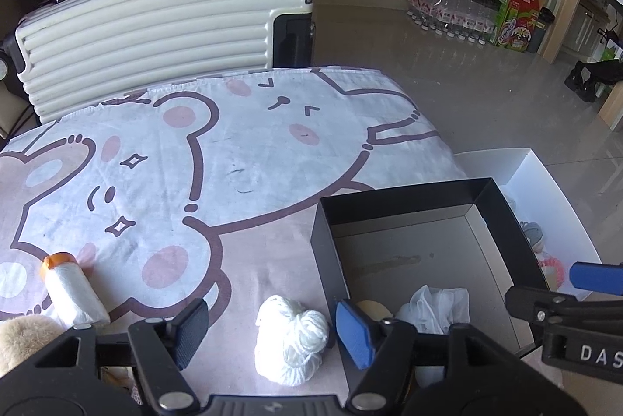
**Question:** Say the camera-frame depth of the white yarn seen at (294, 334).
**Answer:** approximately 229 mm

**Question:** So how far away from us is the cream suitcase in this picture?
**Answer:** approximately 369 mm

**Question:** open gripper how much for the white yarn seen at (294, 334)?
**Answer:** approximately 51 mm

